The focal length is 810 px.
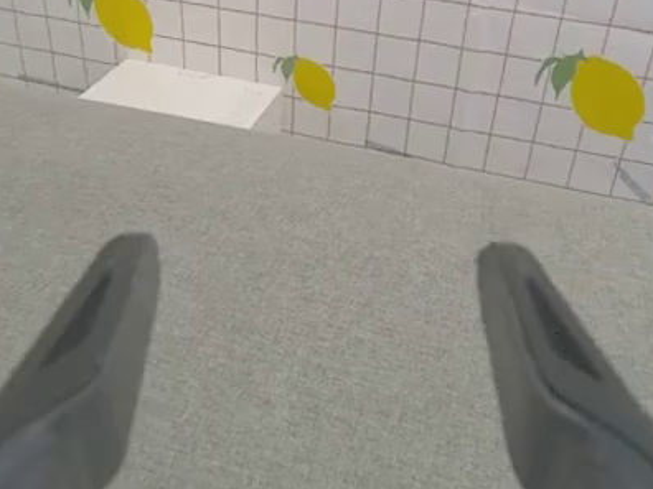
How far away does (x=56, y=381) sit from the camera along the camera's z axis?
85mm

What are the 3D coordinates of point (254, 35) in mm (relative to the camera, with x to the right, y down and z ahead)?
(-88, -256, 978)

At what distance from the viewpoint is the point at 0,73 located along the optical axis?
111.2 centimetres

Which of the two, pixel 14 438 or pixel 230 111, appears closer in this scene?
pixel 14 438

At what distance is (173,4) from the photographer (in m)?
0.985

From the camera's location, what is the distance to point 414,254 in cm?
37.3

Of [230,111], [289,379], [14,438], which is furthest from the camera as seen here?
[230,111]

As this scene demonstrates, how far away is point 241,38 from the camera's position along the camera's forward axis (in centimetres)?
98.7

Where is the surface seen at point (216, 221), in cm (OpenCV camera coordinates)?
(-5.2, -1.1, 38.2)

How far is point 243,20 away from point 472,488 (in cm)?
79.9

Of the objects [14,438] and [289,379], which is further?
[289,379]

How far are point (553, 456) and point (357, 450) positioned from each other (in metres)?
0.199

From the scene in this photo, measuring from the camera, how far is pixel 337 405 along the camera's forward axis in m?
0.292

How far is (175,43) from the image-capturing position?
101.9 cm

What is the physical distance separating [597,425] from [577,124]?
0.900 m

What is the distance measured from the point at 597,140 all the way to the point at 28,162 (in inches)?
27.43

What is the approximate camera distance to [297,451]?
0.275 meters

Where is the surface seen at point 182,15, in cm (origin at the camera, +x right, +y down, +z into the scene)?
(-18.0, -28.5, 99.0)

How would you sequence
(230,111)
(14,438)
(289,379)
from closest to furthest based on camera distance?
(14,438)
(289,379)
(230,111)

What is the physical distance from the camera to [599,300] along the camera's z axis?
1.157ft

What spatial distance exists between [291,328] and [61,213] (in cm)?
13.2

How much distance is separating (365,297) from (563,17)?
629mm

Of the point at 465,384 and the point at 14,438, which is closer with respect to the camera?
the point at 14,438
